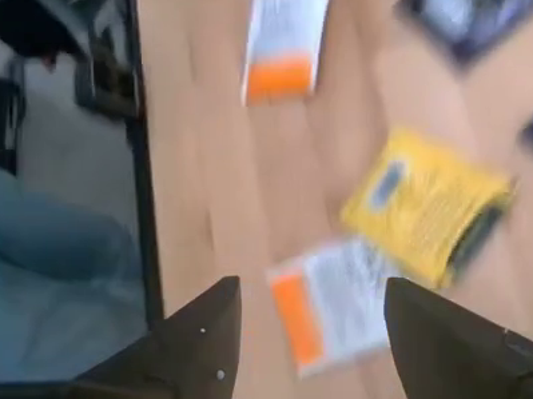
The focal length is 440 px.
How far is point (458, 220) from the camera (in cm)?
22.3
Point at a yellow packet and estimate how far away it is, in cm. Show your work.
Location: (430, 203)
Edges: (373, 170), (483, 240)
Apparent span = √((483 - 373)² + (240 - 170)²) = 130 px
Actual span ≈ 7.1 cm
Depth = focal length · actual span / apparent span = 440 · 7.1 / 130 = 24.0 cm
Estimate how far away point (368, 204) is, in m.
0.25
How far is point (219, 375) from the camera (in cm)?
8.0
